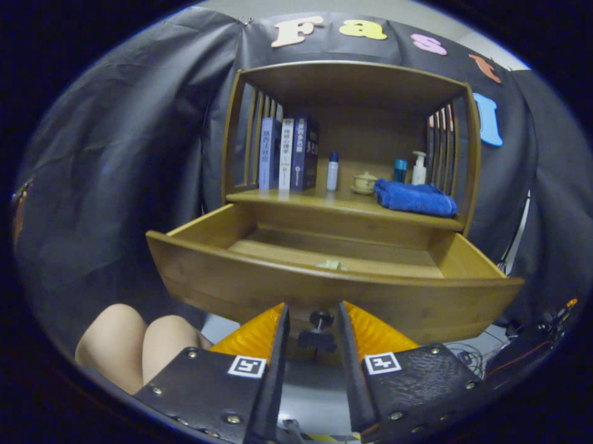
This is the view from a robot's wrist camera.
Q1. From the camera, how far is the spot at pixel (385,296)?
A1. 0.170 m

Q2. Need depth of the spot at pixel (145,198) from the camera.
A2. 0.561 m

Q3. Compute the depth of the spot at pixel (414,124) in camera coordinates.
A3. 0.562 m

